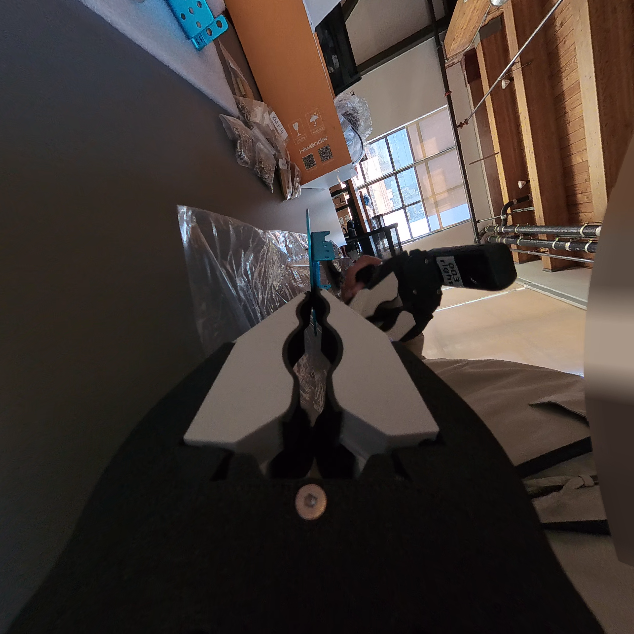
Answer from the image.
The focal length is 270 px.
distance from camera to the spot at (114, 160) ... 0.116 meters
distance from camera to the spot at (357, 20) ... 4.994 meters
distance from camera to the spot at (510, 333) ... 3.173 meters
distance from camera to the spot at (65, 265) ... 0.087 meters
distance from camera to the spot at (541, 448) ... 0.266 meters
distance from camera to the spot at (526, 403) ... 0.311 meters
